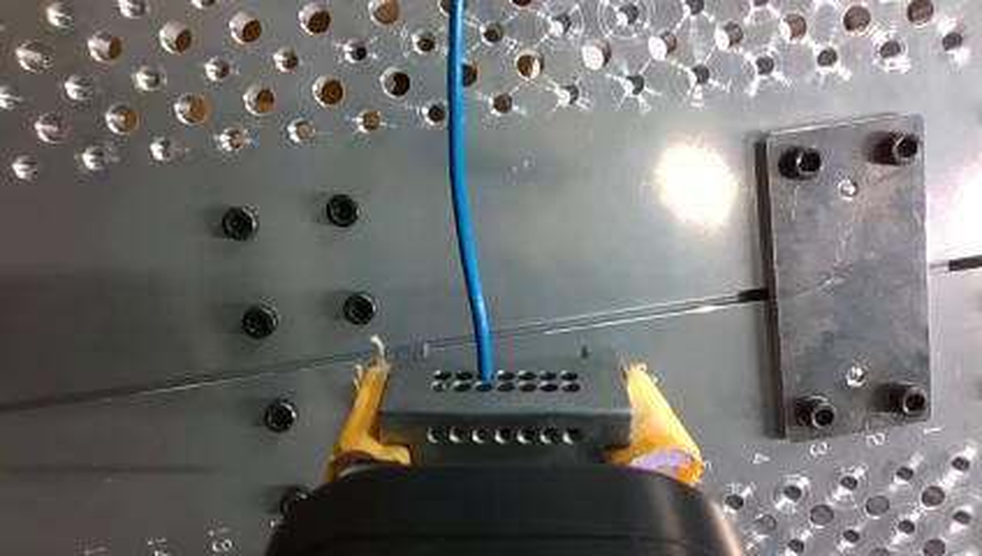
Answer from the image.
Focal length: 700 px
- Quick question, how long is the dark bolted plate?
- Estimated 3.9 in.
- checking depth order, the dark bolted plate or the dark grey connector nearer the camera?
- That would be the dark grey connector.
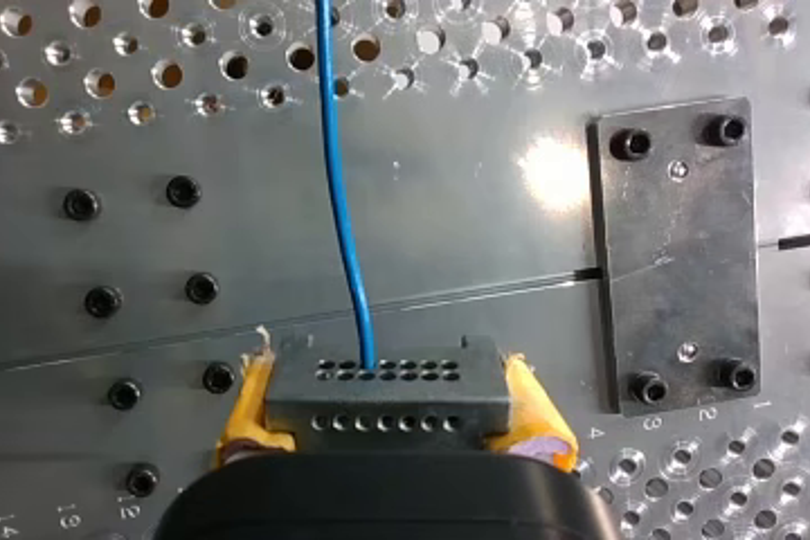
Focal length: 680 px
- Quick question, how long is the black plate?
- Estimated 3.9 in.
